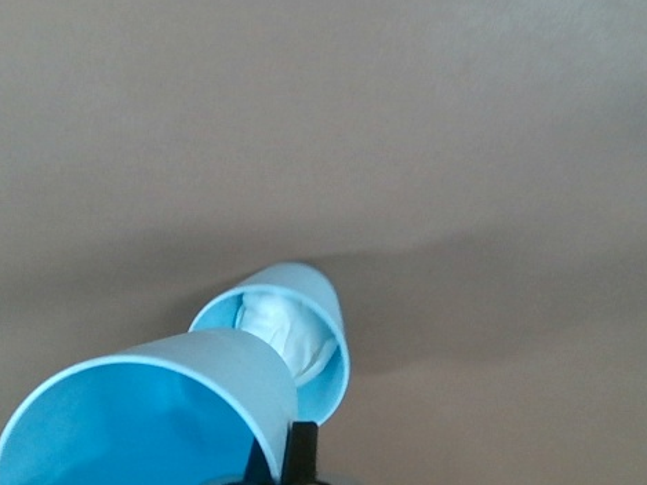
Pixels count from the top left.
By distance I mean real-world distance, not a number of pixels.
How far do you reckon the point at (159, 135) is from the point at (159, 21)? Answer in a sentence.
I get 6.1 cm.
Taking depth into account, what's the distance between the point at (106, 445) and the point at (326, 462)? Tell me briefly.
Somewhere around 19.0 cm.
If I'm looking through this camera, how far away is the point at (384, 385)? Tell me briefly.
Estimated at 32.1 cm.
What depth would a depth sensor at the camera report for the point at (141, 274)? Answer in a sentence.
It's roughly 31.9 cm from the lens.
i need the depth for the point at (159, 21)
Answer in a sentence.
Its depth is about 29.0 cm.
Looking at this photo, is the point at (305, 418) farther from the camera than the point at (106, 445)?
Yes.
